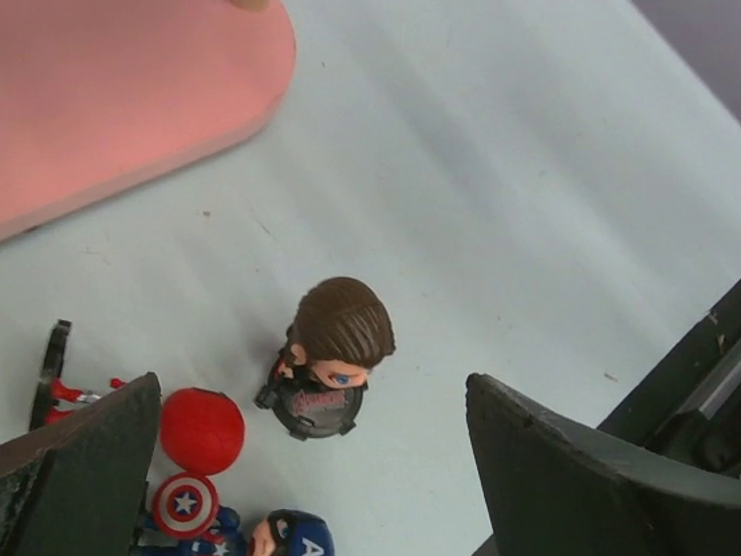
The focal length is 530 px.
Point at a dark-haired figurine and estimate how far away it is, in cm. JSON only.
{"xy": [341, 335], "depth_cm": 21.0}
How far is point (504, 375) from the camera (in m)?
0.334
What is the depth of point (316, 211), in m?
0.337
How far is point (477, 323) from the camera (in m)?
0.342
